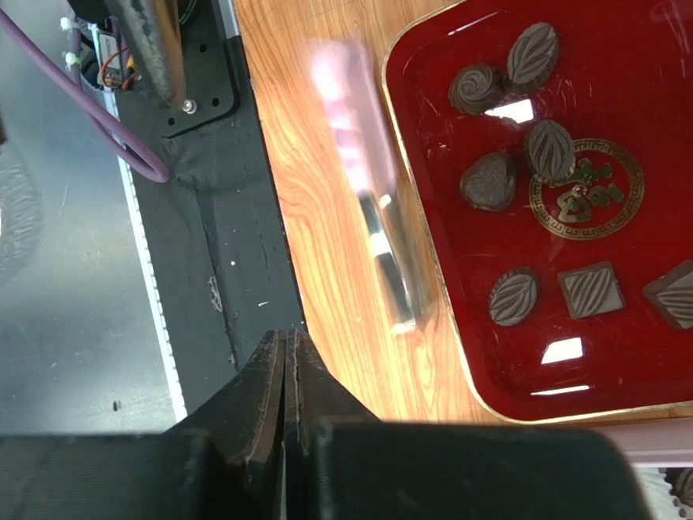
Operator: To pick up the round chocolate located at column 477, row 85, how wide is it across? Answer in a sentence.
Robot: The true width of the round chocolate located at column 477, row 85 is 2.8 centimetres.
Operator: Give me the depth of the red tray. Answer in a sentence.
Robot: In camera coordinates, the red tray has a depth of 25.7 centimetres.
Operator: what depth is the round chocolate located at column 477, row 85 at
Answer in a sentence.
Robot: The distance from the camera to the round chocolate located at column 477, row 85 is 27.8 centimetres.
